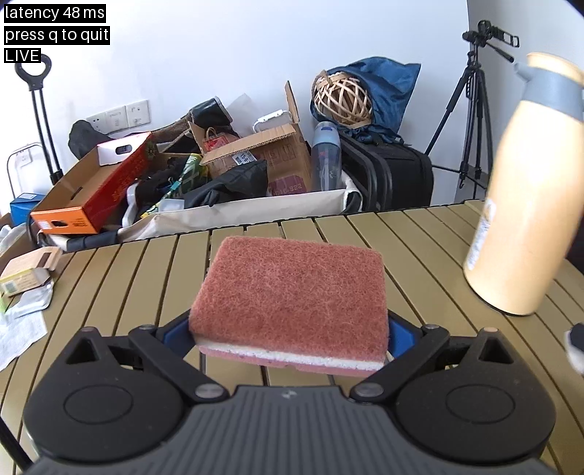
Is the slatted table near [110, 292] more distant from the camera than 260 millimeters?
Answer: yes
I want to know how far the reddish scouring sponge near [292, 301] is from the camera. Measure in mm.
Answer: 125 millimeters
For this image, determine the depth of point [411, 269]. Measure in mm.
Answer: 355 millimeters
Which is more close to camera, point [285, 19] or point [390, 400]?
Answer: point [390, 400]
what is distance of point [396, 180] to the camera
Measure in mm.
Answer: 679 millimeters
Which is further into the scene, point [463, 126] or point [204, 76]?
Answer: point [463, 126]
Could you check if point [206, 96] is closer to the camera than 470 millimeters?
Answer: no
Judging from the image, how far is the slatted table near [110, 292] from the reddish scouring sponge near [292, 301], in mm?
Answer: 341 millimeters
